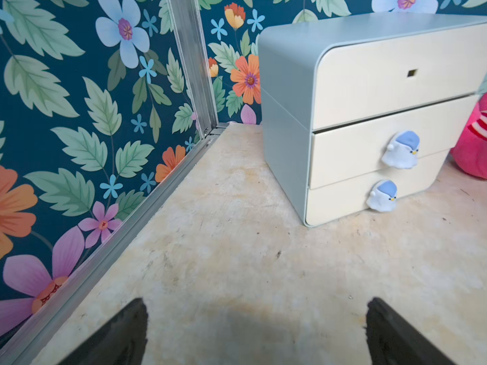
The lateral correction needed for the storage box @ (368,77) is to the right.
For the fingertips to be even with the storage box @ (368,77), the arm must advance 119 mm.
